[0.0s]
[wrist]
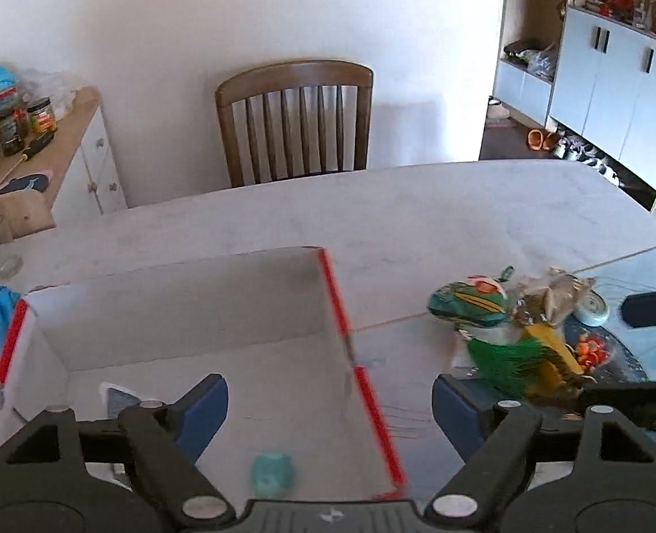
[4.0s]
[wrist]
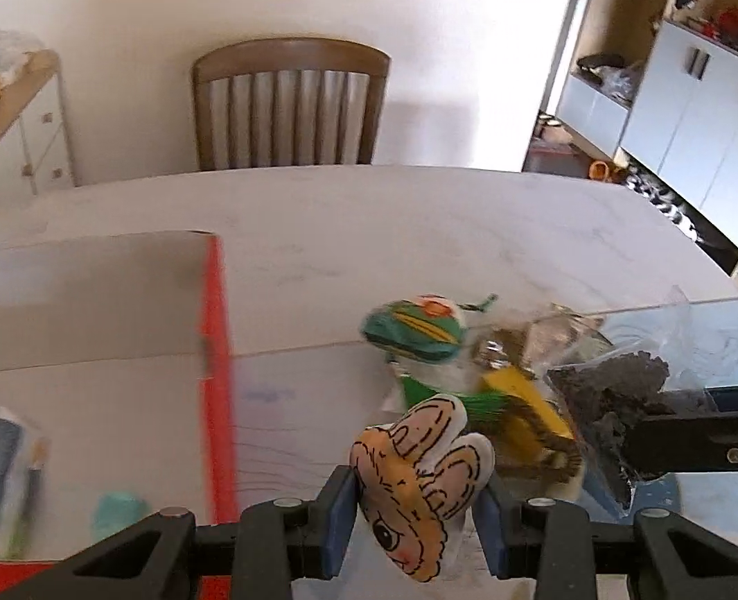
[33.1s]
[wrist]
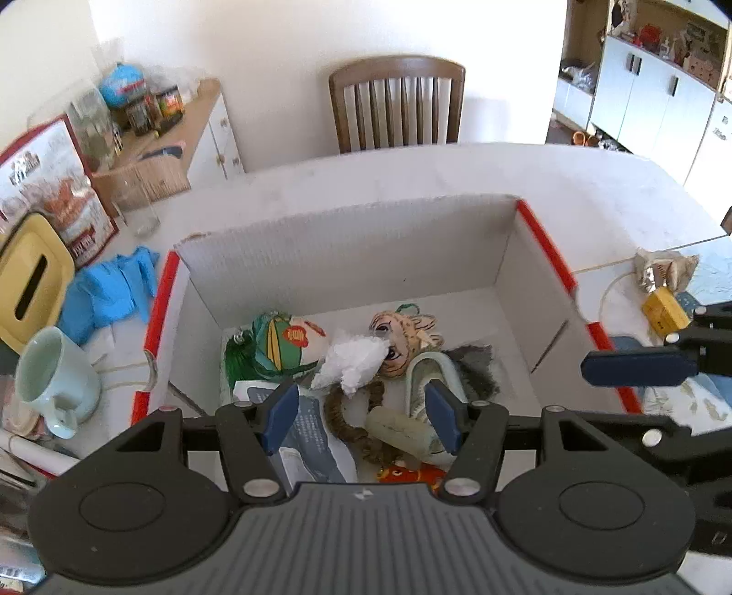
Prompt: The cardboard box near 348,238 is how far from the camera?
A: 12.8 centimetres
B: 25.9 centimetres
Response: B

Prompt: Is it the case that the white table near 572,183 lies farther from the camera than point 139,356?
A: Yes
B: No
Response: A

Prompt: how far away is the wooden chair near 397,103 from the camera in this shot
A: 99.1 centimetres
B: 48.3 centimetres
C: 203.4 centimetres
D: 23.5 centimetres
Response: A

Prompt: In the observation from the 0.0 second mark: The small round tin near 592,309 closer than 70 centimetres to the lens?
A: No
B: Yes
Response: B

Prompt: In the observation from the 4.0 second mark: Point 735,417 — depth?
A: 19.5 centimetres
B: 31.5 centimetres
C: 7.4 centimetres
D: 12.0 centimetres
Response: D

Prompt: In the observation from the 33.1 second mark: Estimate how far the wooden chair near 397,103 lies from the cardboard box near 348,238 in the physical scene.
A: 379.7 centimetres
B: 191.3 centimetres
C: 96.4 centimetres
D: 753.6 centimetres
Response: C

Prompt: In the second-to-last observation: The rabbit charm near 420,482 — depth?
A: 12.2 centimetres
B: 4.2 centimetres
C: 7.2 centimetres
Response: A

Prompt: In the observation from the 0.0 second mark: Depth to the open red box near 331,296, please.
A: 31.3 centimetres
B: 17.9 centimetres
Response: A

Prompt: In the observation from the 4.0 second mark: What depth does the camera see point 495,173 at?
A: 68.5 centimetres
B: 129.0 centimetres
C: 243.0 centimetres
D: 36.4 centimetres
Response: A

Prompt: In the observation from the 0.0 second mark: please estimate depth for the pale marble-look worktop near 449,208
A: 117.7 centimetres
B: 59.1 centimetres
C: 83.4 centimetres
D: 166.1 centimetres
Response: B

